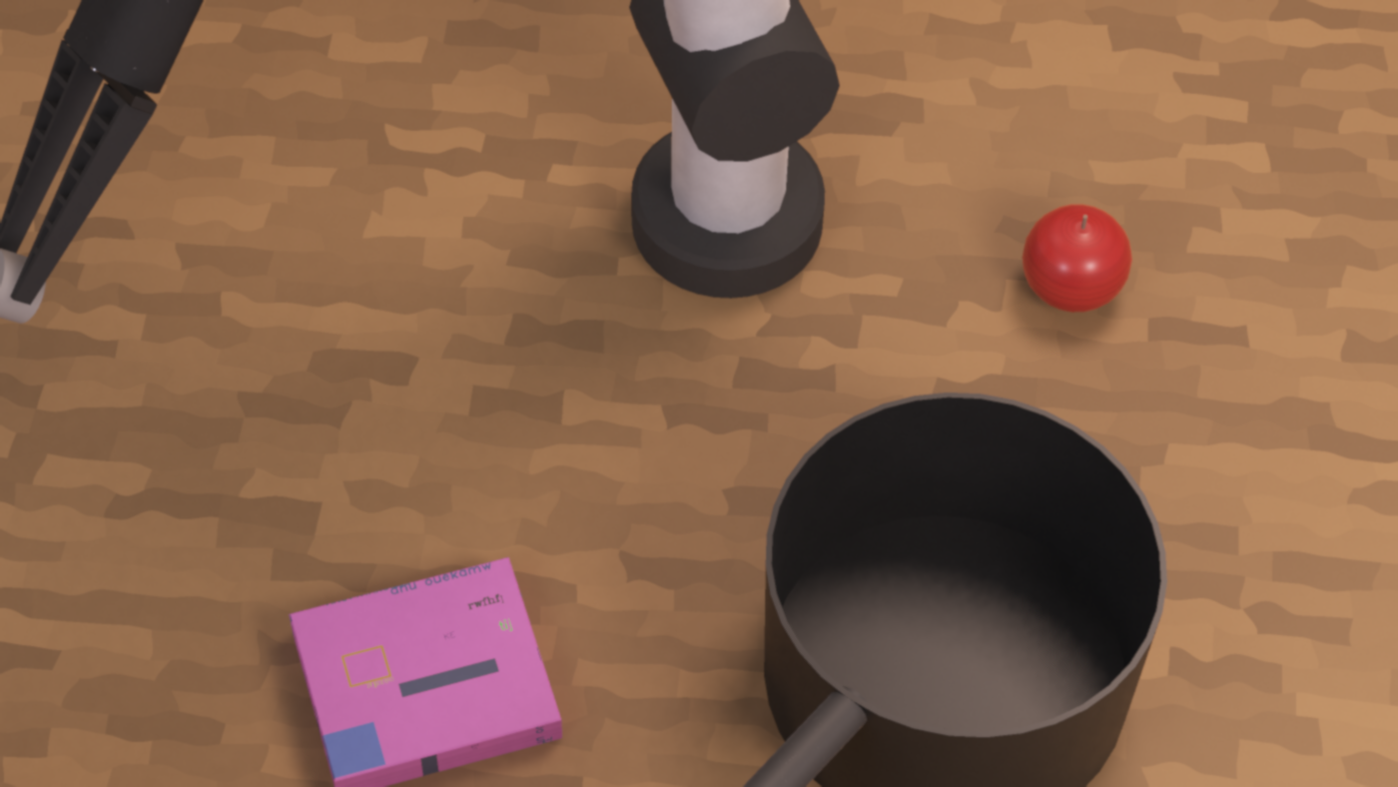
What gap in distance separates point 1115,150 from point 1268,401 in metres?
0.195

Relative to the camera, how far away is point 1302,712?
153.8 centimetres

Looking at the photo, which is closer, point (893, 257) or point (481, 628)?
point (481, 628)

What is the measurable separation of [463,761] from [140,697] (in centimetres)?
17.6

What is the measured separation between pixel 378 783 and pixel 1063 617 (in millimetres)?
374

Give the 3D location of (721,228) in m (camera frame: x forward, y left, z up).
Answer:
(1.665, -0.013, 0.094)

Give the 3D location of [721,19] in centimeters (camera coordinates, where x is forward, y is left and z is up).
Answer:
(151.4, -1.2, 19.4)

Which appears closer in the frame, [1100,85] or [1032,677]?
[1032,677]

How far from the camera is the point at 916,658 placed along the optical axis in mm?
1549

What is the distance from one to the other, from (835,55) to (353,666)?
513 mm

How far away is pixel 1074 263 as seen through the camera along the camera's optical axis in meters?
1.640

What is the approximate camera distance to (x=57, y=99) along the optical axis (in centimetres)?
151.9

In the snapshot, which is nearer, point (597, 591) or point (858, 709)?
point (858, 709)

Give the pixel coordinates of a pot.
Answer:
(956, 600)

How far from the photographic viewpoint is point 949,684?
60.64 inches

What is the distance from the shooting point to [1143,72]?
178.6 centimetres

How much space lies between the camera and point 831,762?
1.479 m

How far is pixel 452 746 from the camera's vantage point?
1.496 m
